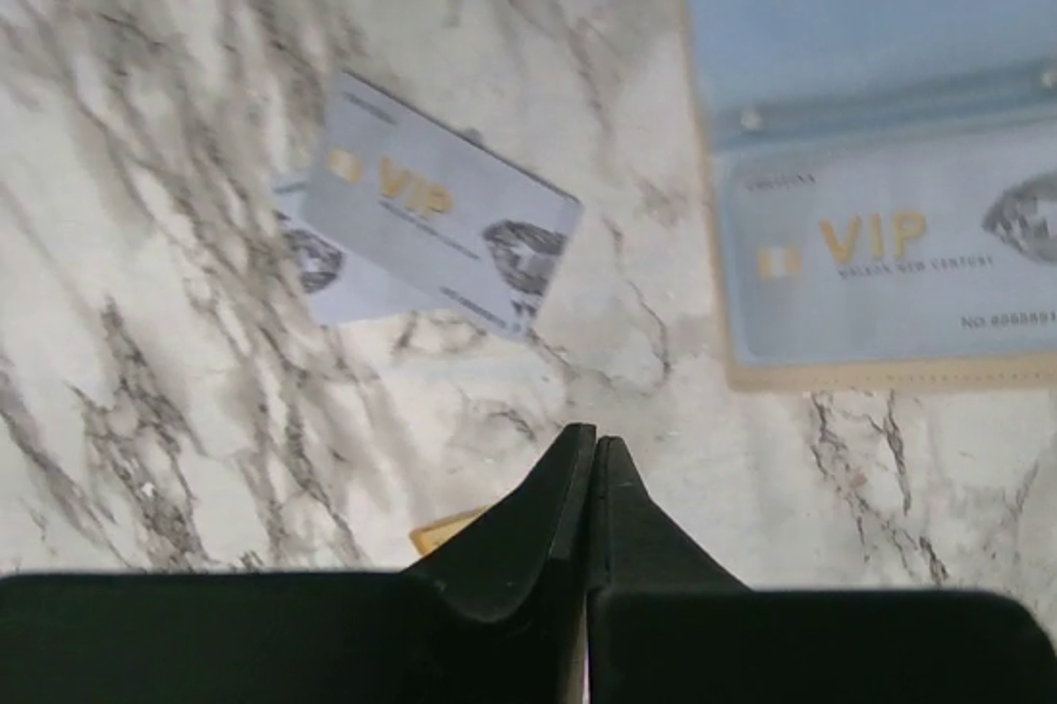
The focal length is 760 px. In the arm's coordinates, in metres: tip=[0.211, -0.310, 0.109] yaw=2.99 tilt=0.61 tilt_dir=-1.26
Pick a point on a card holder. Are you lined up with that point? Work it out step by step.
Card holder: pixel (907, 62)
Where the gripper would land if lowered vertically: (693, 324)
Offset right in the image ≈ 0.054 m
Offset up in the image ≈ 0.075 m
Image right, in the arm's axes = (cos(yaw), sin(yaw)) = (cos(2.99), sin(2.99)) = (-0.989, 0.151)
Image up, in the arm's axes = (-sin(yaw), cos(yaw)) = (-0.151, -0.989)
Move = offset right × image right + offset up × image up = 0.054 × (-0.989, 0.151) + 0.075 × (-0.151, -0.989) = (-0.065, -0.066) m
Target = tip + move = (0.211, -0.310) + (-0.065, -0.066) = (0.146, -0.376) m
Length of the move = √((-0.065)² + (-0.066)²) = 0.093 m
Lined up (within 0.02 m)? 0.093 ≥ 0.02, so no
